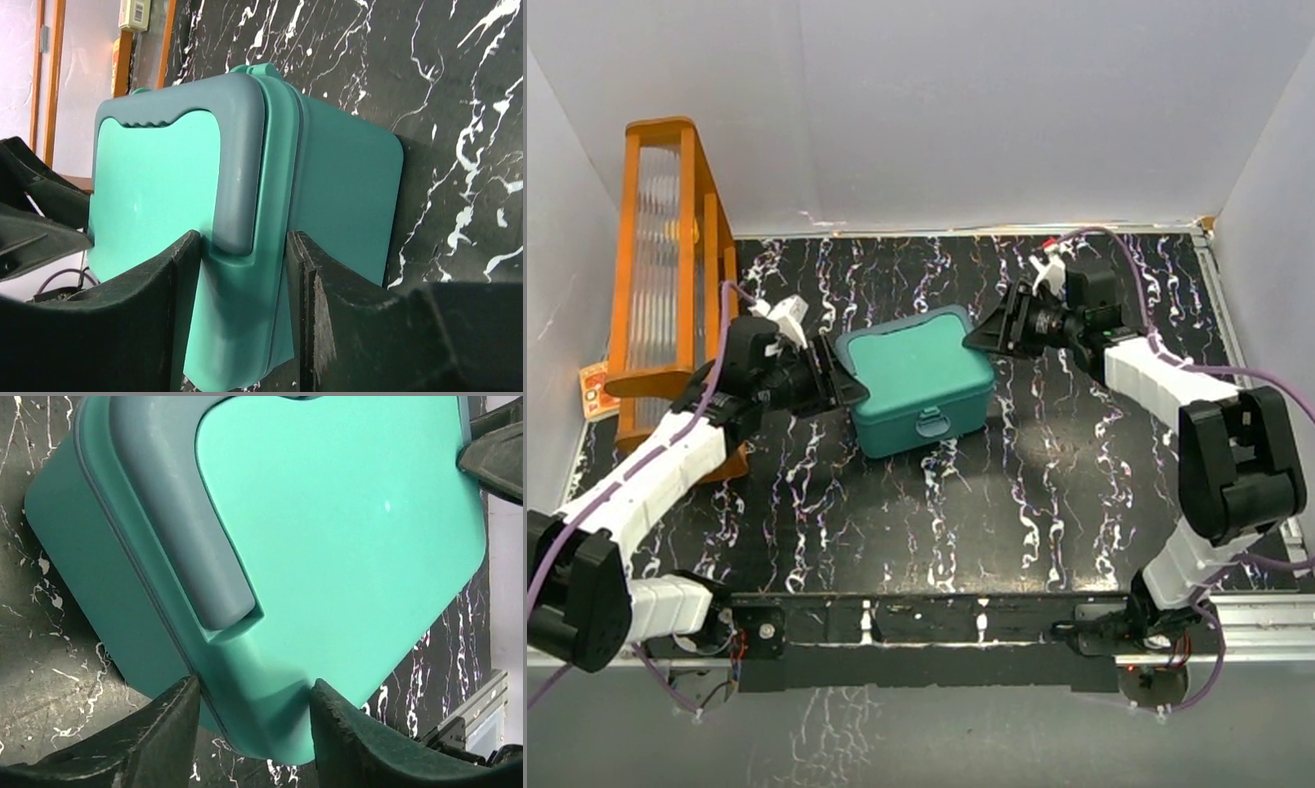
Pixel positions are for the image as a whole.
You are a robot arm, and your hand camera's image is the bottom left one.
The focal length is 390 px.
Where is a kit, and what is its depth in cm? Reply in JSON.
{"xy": [343, 525], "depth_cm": 15.2}
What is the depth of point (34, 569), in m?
0.220
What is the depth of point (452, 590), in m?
0.220
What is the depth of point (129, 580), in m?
0.142
